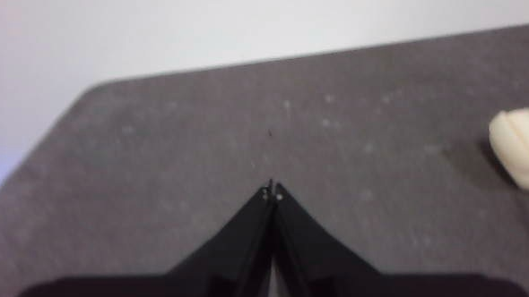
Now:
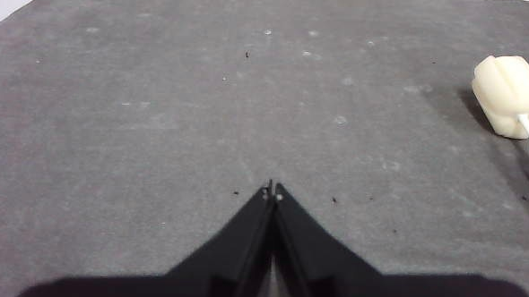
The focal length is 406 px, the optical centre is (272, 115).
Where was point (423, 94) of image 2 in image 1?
[444, 153]
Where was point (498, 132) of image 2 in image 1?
[521, 188]
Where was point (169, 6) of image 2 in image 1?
[192, 91]
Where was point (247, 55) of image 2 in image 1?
[270, 133]
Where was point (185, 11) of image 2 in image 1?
[207, 93]
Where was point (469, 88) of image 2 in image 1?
[488, 141]
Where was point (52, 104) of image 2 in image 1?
[103, 217]
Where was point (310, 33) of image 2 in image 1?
[327, 99]
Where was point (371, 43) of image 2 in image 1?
[387, 100]
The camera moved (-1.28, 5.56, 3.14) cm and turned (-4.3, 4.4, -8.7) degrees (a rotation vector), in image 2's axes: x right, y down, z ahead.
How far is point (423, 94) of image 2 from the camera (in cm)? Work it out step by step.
Match in image 1: (444, 153)
Lens distortion: small
Without the rotation = (444, 153) rotated by (4.3, -4.4, 8.7) degrees = (402, 144)
Shift in y = 144 − 94 = 50 px
Pixels from centre = 144 − 115 = 29 px
Depth = (focal length × move down − pixels from centre × move ahead) / shift = (406 × 5.56 − 29 × 3.14) / 50 = (2257.36 − 91.06) / 50 = 2166.3 / 50 = 43.3 cm
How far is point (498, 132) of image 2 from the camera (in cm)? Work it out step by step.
Match in image 1: (521, 188)
Lens distortion: small
Without the rotation = (521, 188) rotated by (4.3, -4.4, 8.7) degrees = (466, 187)
Shift in y = 187 − 132 = 55 px
Pixels from centre = 187 − 115 = 72 px
Depth = (focal length × move down − pixels from centre × move ahead) / shift = (406 × 5.56 − 72 × 3.14) / 55 = (2257.36 − 226.08) / 55 = 2031.28 / 55 = 36.9 cm
